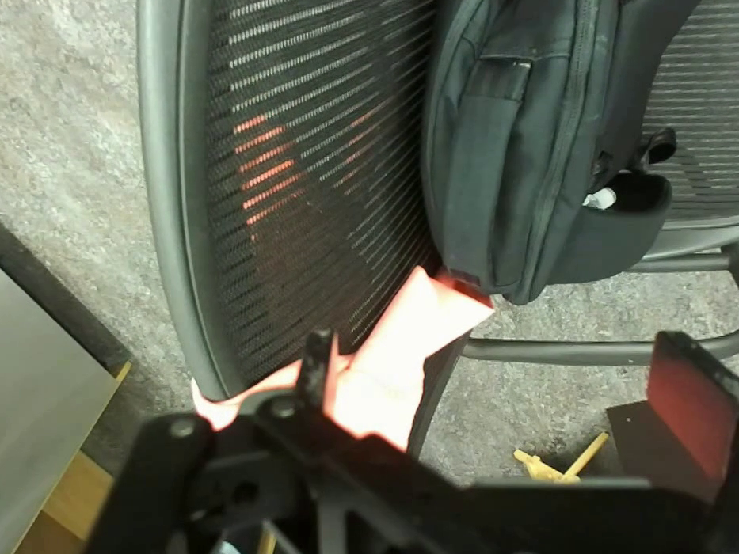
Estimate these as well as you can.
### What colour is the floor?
Mottled grey

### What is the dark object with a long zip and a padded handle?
It is a backpack.

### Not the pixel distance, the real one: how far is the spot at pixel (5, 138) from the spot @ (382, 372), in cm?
Approx. 139.1 centimetres

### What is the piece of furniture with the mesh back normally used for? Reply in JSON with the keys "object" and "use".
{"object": "chair", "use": "sitting on"}

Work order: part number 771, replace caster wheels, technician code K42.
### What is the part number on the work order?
Part number 771

